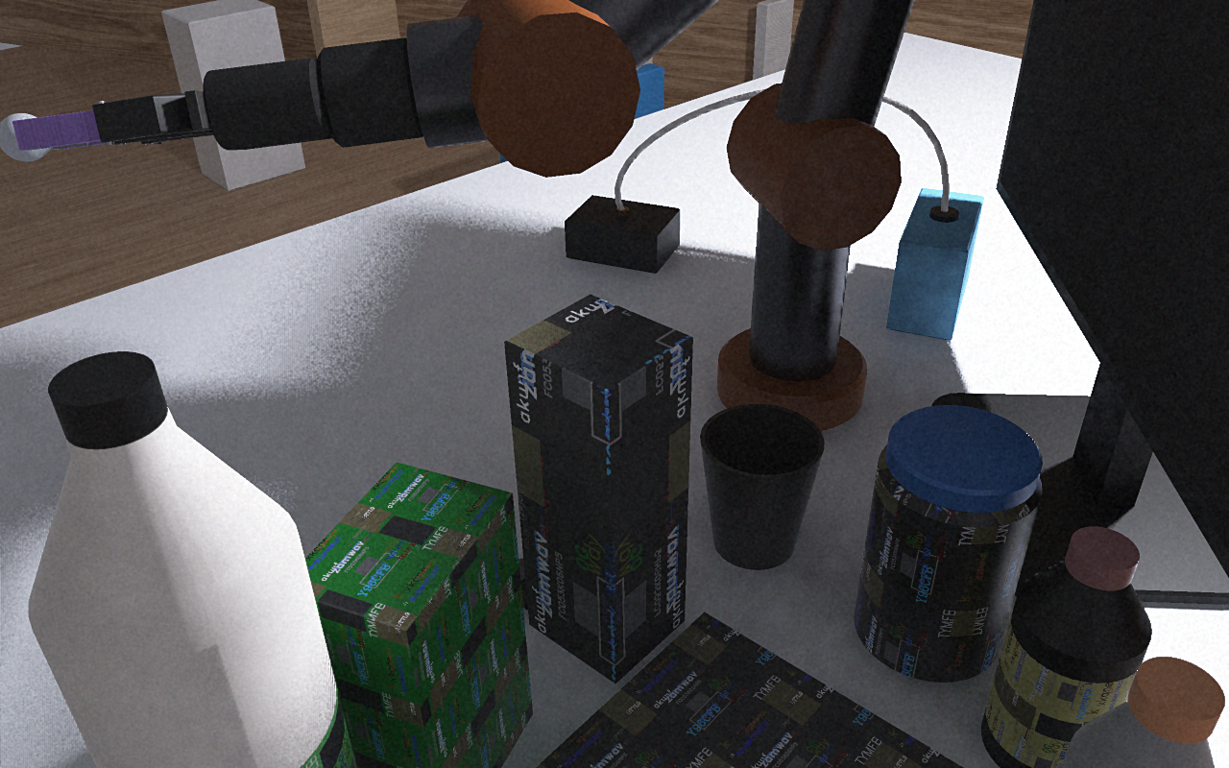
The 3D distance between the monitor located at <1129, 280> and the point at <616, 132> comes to three hundred thirty-five millimetres.
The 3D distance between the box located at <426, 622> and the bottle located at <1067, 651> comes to two hundred ninety-eight millimetres.
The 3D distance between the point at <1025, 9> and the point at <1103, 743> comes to two thousand five hundred eighty-four millimetres.
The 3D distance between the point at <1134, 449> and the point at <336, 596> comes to five hundred twenty-five millimetres.
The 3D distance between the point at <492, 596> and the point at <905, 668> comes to two hundred fifty-four millimetres.
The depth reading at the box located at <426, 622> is four hundred thirty-nine millimetres.
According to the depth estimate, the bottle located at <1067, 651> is four hundred eighty-nine millimetres from the camera.
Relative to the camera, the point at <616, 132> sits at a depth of five hundred seventy-eight millimetres.
